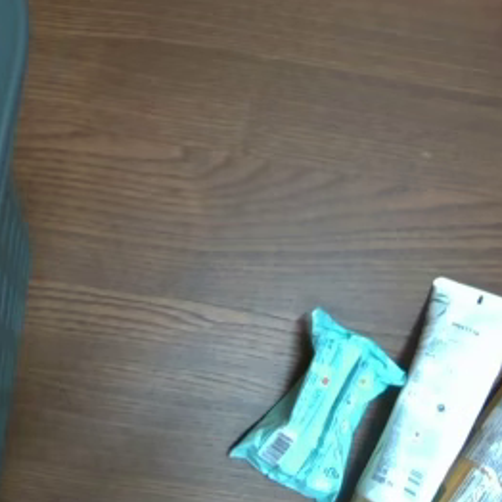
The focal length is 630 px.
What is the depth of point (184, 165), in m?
0.490
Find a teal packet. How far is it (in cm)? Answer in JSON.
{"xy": [296, 445], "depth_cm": 43.9}
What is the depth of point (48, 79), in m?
0.488
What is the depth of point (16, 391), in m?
0.454
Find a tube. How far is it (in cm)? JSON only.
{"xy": [474, 328], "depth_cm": 46.4}
